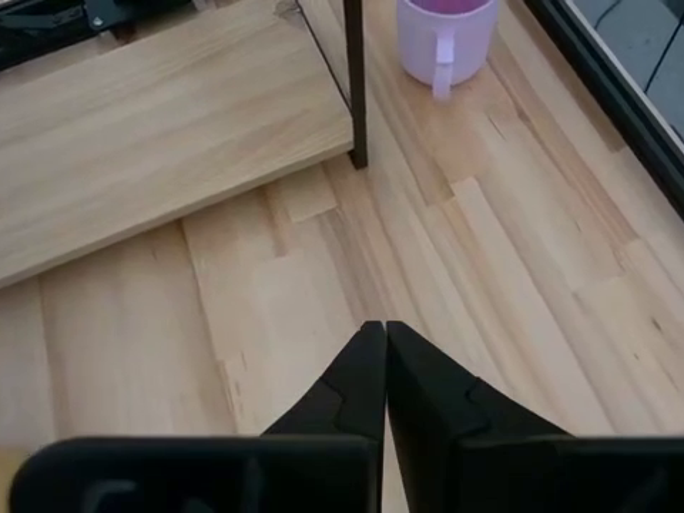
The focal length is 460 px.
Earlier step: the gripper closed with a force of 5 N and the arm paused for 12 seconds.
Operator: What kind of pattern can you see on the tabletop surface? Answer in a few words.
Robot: Wood grain in joined strips
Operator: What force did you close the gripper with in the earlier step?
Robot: The gripper closed with a force of 5 N.
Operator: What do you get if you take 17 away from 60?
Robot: Taking 17 away from 60 gives 43.
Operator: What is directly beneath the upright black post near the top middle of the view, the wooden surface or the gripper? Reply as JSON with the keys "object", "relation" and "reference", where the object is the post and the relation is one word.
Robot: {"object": "black post", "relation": "on", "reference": "wooden surface"}
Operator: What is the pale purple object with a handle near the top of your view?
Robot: It is a mug.
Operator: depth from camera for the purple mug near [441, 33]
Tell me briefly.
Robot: 0.361 meters.
